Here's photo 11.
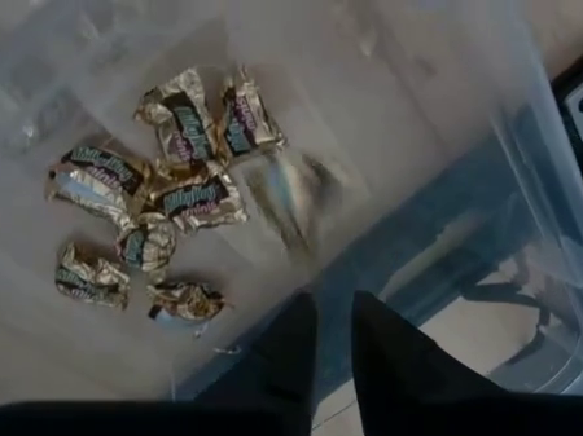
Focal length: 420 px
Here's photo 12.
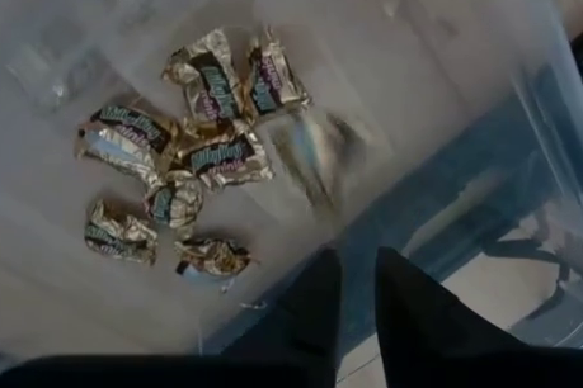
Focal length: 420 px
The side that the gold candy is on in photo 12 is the left.
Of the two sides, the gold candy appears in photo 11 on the left.
